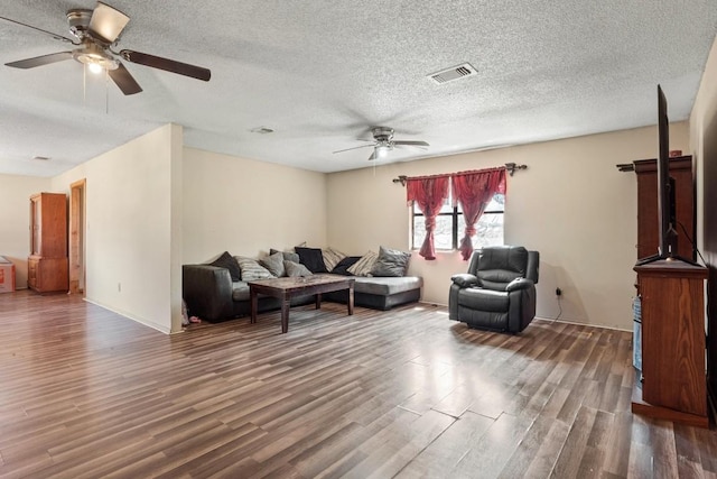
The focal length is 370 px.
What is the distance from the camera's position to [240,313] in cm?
507

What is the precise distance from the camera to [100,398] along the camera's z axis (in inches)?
104

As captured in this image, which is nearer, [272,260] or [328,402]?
[328,402]

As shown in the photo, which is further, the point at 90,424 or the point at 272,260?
the point at 272,260

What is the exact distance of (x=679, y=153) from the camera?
3.96 metres

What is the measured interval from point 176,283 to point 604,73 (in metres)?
4.64

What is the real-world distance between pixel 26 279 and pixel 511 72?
388 inches

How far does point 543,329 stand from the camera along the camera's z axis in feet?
14.9

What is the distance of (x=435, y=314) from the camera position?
17.5 ft

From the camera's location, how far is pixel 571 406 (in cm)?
251

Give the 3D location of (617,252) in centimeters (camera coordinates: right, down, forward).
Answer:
(314, 16, 450)

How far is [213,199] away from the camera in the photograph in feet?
19.0

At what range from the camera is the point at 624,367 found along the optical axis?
323 cm

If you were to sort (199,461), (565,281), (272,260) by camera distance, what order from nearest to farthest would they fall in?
(199,461) < (565,281) < (272,260)

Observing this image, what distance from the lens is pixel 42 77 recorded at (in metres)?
2.95

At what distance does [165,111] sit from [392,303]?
3.89 meters

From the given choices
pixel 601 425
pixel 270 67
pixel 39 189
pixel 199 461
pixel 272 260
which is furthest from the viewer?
pixel 39 189

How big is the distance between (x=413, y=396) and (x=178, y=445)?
5.01ft

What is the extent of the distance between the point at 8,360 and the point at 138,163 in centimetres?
261

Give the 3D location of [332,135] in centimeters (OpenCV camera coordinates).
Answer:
(-33, -132, 472)

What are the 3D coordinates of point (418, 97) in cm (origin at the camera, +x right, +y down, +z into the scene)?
(55, -130, 341)

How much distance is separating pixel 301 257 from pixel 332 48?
15.1 feet
